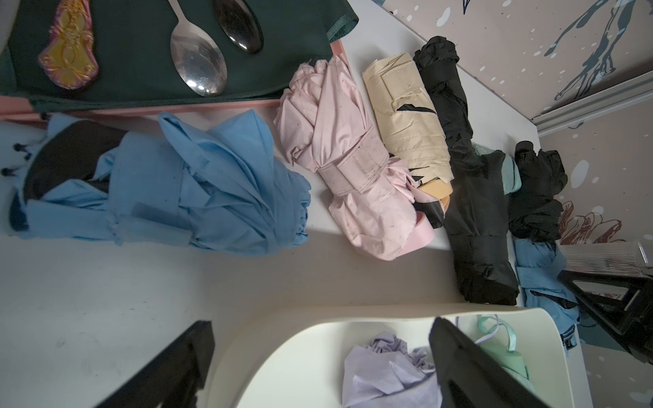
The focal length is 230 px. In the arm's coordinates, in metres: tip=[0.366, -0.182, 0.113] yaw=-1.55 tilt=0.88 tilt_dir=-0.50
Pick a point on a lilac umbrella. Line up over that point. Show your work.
Lilac umbrella: pixel (384, 375)
Where the gripper would land: (256, 299)
Offset right in the image ~ 0.085 m
Offset up in the image ~ -0.050 m
Image right, in the arm's axes = (cos(yaw), sin(yaw)) = (cos(-1.55), sin(-1.55)) = (0.021, -1.000)
Image up, in the arm's axes = (-sin(yaw), cos(yaw)) = (1.000, 0.021)
Move = offset right * image right + offset up * image up = 0.085 * (0.021, -1.000) + (-0.050) * (1.000, 0.021) = (-0.048, -0.086) m
Target = tip + move = (0.366, -0.182) + (-0.048, -0.086) = (0.318, -0.268) m
Distance to move = sqrt((-0.048)**2 + (-0.086)**2) = 0.098 m
Lined up already (within 0.02 m)? 0.098 >= 0.02, so no
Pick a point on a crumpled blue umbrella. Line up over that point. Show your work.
Crumpled blue umbrella: pixel (197, 190)
Where the gripper would land: (256, 299)
Offset right in the image ~ -0.052 m
Offset up in the image ~ 0.060 m
Image right, in the arm's axes = (cos(yaw), sin(yaw)) = (cos(-1.55), sin(-1.55)) = (0.021, -1.000)
Image up, in the arm's axes = (-sin(yaw), cos(yaw)) = (1.000, 0.021)
Move = offset right * image right + offset up * image up = -0.052 * (0.021, -1.000) + 0.060 * (1.000, 0.021) = (0.059, 0.053) m
Target = tip + move = (0.366, -0.182) + (0.059, 0.053) = (0.425, -0.129) m
Distance to move = sqrt(0.059**2 + 0.053**2) = 0.079 m
Lined up already (within 0.02 m)? 0.079 >= 0.02, so no
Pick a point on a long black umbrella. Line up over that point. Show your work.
Long black umbrella: pixel (473, 197)
Where the gripper would land: (256, 299)
Offset right in the image ~ 0.245 m
Offset up in the image ~ 0.098 m
Image right, in the arm's axes = (cos(yaw), sin(yaw)) = (cos(-1.55), sin(-1.55)) = (0.021, -1.000)
Image up, in the arm's axes = (-sin(yaw), cos(yaw)) = (1.000, 0.021)
Move = offset right * image right + offset up * image up = 0.245 * (0.021, -1.000) + 0.098 * (1.000, 0.021) = (0.103, -0.243) m
Target = tip + move = (0.366, -0.182) + (0.103, -0.243) = (0.469, -0.425) m
Distance to move = sqrt(0.103**2 + (-0.243)**2) = 0.264 m
Lined up already (within 0.02 m)? 0.264 >= 0.02, so no
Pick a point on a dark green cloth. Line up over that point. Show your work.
Dark green cloth: pixel (141, 70)
Where the gripper would land: (256, 299)
Offset right in the image ~ -0.095 m
Offset up in the image ~ 0.149 m
Image right, in the arm's axes = (cos(yaw), sin(yaw)) = (cos(-1.55), sin(-1.55)) = (0.021, -1.000)
Image up, in the arm's axes = (-sin(yaw), cos(yaw)) = (1.000, 0.021)
Move = offset right * image right + offset up * image up = -0.095 * (0.021, -1.000) + 0.149 * (1.000, 0.021) = (0.147, 0.098) m
Target = tip + move = (0.366, -0.182) + (0.147, 0.098) = (0.513, -0.084) m
Distance to move = sqrt(0.147**2 + 0.098**2) = 0.177 m
Lined up already (within 0.02 m)? 0.177 >= 0.02, so no
